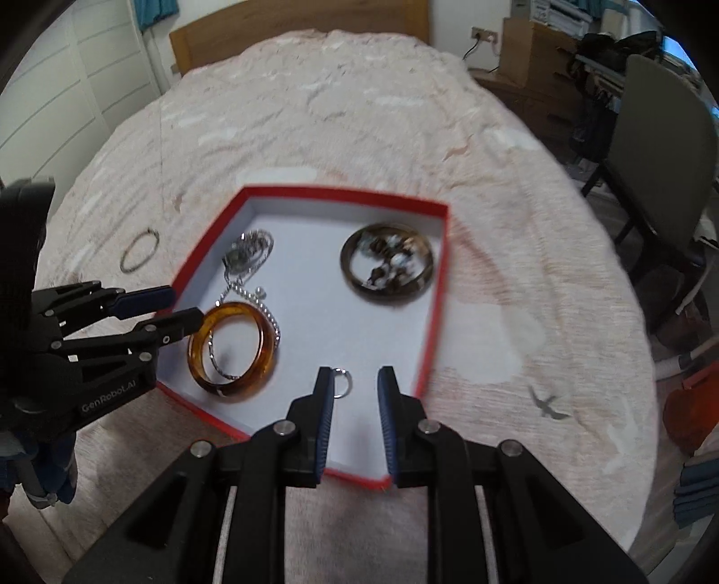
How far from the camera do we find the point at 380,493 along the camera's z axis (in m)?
0.134

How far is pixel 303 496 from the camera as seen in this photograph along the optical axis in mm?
137

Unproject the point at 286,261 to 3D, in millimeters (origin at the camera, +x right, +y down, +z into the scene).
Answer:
(-62, -37, 238)

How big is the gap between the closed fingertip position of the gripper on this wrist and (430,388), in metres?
0.061

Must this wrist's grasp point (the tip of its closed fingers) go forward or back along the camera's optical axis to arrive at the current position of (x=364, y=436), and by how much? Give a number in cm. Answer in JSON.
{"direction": "forward", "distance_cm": 3.0}

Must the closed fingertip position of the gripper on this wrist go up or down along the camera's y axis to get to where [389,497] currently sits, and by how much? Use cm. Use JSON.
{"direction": "down", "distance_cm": 7.8}

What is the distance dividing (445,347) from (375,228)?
0.389 ft

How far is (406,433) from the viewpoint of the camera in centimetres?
7.7

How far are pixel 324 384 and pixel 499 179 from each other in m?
0.270

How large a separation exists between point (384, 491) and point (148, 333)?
0.164m

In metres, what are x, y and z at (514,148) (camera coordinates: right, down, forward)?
(0.216, -0.209, 0.287)

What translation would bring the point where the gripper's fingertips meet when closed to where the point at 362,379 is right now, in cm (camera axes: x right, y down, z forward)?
(0.3, 1.5, 5.0)

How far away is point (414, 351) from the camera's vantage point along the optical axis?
0.607 ft

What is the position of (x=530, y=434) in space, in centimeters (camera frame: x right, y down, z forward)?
(11.0, 8.4, 13.4)

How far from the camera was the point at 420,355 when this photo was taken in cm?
18.3

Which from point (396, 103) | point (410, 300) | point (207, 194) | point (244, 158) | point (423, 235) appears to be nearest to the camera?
point (410, 300)

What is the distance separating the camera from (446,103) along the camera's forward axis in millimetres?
409

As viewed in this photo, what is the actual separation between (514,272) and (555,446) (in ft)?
0.442

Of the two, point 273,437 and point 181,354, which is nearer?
point 273,437

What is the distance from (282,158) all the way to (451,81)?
481 millimetres

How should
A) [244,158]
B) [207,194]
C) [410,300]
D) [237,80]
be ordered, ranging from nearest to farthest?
[410,300] → [207,194] → [244,158] → [237,80]

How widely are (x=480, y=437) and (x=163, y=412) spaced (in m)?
0.232

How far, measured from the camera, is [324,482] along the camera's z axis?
0.462ft

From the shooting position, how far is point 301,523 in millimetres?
127

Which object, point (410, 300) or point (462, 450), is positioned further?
point (410, 300)

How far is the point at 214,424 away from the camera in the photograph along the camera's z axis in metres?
0.139
